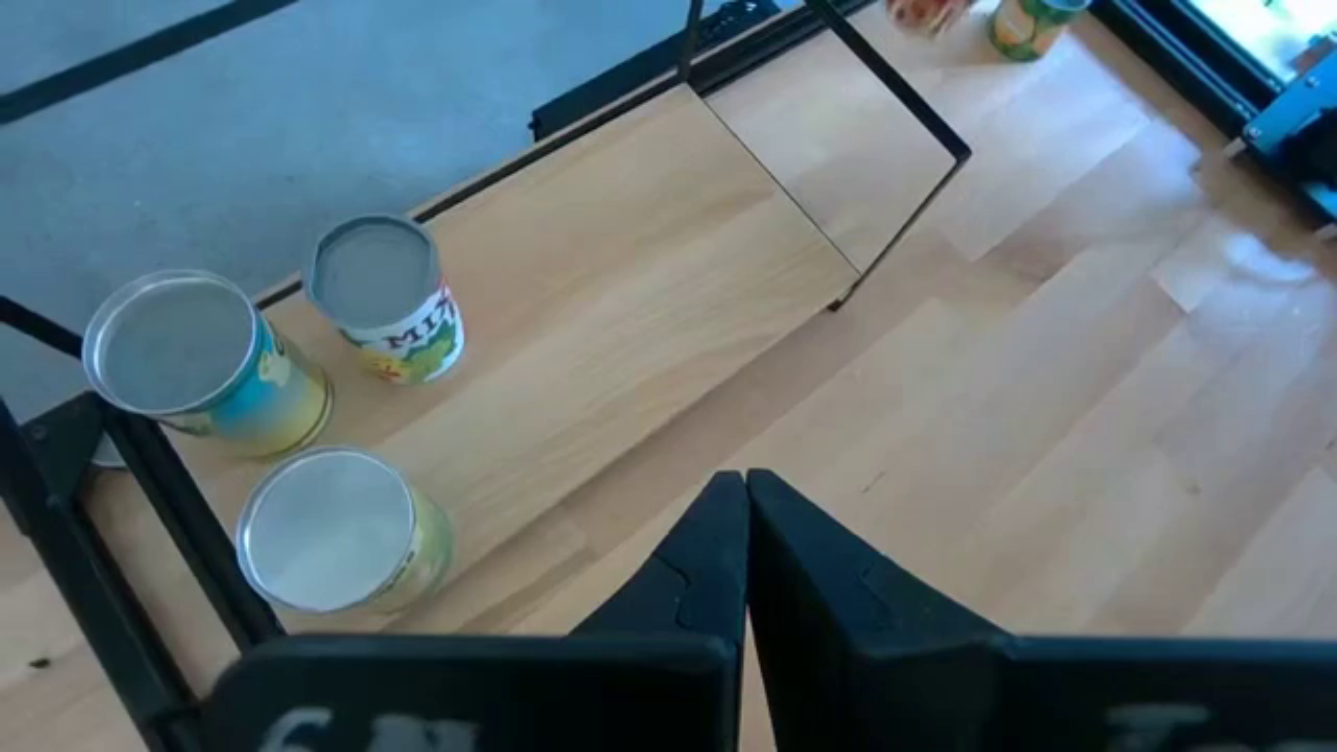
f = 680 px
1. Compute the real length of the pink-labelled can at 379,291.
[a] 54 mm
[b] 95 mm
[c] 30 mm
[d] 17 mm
b
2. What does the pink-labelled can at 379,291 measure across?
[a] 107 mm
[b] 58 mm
b
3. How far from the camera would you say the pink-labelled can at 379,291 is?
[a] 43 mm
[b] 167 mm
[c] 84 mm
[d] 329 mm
d
